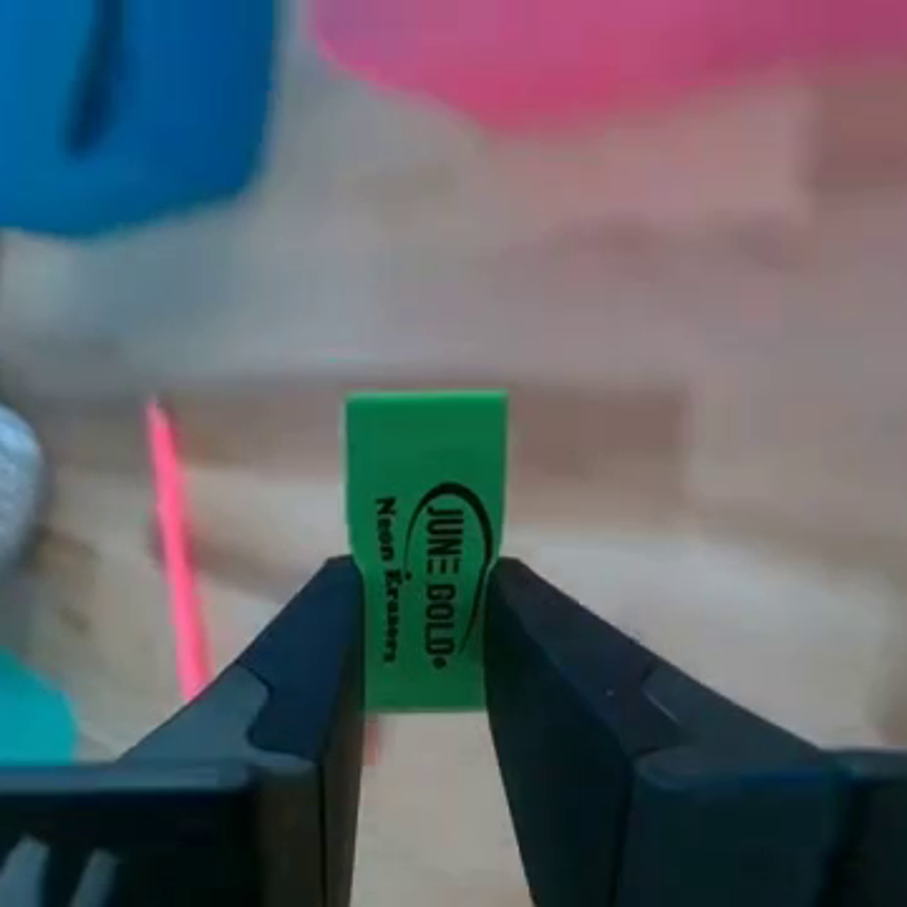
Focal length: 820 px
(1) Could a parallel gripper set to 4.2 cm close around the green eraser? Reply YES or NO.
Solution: YES
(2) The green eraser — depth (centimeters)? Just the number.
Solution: 9.3
